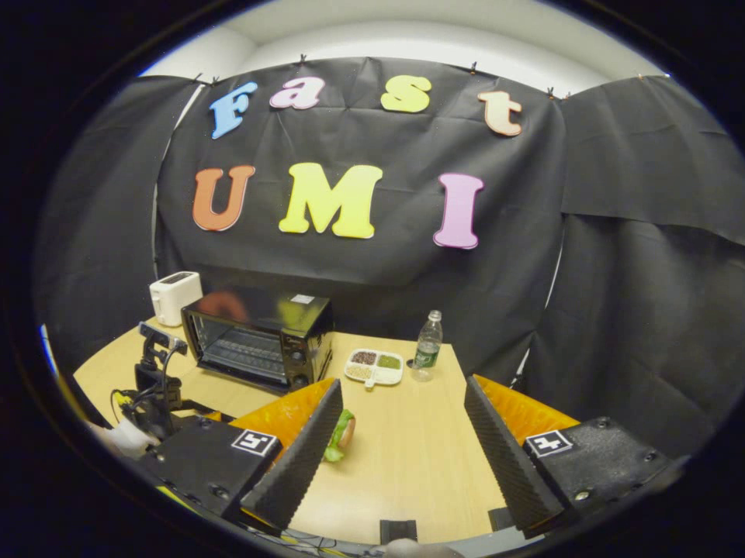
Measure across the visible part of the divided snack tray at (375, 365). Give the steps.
Actual span ≈ 16.0 cm
Opposite edges: (344, 364), (402, 374)
Apparent span = sqrt((402 - 344)^2 + (374 - 364)^2) = 59 px
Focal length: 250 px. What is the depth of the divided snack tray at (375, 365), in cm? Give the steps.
Depth = focal length * actual span / apparent span = 250 * 16.0 / 59 = 67.8 cm
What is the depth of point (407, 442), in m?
0.404
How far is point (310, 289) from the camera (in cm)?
89.7
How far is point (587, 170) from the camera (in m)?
0.632
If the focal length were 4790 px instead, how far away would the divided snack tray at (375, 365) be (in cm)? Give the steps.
Depth = focal length * actual span / apparent span = 4790 * 16.0 / 59 = 1299.0 cm
